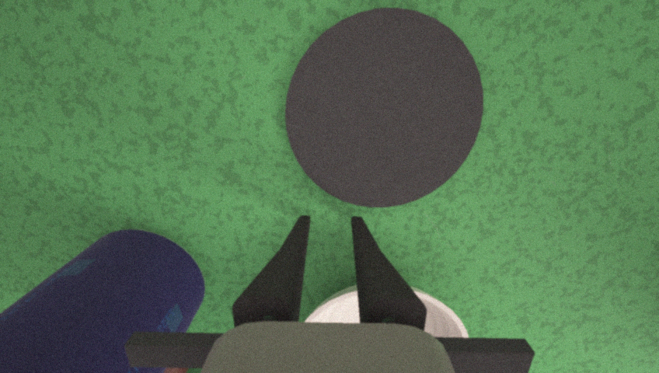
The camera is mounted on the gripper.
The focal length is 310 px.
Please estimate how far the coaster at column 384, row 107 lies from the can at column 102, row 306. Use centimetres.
15.4 cm

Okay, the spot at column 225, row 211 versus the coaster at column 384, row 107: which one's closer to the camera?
the coaster at column 384, row 107

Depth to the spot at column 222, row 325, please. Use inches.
8.4 in

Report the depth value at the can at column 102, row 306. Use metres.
0.132 m

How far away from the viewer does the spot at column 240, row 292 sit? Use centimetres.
20.3 cm

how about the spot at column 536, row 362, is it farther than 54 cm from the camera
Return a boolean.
false

